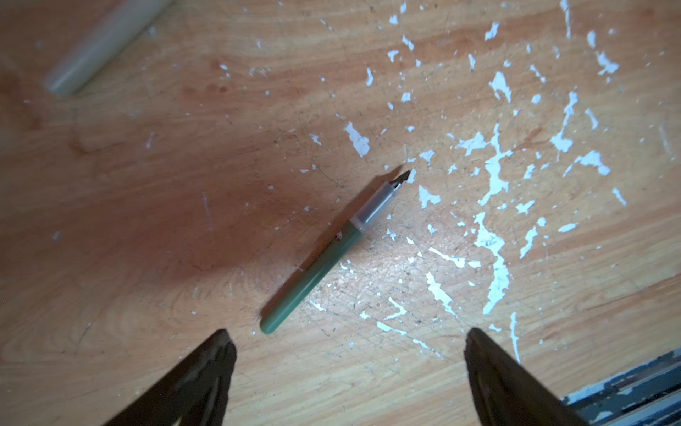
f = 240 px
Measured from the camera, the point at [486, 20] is 14.1 centimetres away.
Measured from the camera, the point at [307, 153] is 13.6 centimetres away.
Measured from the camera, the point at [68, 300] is 12.8 centimetres away.
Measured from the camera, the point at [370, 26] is 13.1 centimetres away.
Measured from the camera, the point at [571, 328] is 18.8 centimetres away.
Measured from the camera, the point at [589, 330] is 19.1 centimetres away.
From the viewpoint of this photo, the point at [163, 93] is 12.0 centimetres away.
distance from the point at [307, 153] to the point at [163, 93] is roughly 7.6 centimetres
